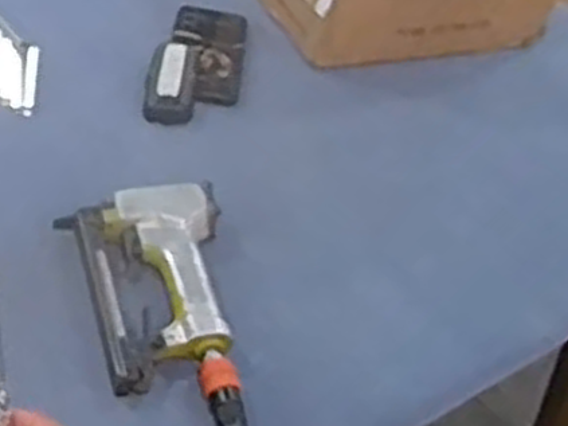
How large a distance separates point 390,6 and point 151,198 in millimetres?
381

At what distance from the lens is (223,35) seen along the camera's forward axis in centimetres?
111.5

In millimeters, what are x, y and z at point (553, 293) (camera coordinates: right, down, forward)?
(216, 67, 886)

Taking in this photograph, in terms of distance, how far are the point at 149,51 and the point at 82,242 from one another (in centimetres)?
31.7

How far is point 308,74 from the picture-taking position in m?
1.104

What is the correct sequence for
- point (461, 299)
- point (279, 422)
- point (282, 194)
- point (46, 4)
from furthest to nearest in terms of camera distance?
point (46, 4) → point (282, 194) → point (461, 299) → point (279, 422)

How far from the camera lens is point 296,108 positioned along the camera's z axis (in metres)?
1.058

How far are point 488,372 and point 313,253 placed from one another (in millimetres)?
175

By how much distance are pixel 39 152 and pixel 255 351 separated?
283mm

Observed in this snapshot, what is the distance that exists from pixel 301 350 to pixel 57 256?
217 millimetres

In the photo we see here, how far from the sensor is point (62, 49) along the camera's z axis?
105.0 cm

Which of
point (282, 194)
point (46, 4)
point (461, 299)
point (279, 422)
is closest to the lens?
point (279, 422)

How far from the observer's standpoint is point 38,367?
29.03 inches

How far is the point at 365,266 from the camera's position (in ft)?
2.955

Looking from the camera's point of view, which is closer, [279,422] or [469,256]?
[279,422]

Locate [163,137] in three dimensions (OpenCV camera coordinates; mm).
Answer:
(-120, -74, 986)

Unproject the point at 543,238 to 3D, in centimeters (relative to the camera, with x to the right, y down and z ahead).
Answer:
(22.4, 2.4, 95.8)

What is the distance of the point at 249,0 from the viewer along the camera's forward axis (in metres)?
1.166

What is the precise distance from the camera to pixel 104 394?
0.747 m

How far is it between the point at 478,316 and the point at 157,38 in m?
0.463

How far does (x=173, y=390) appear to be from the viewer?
77.7 cm

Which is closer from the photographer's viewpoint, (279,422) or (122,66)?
(279,422)

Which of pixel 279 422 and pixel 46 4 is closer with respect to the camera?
pixel 279 422
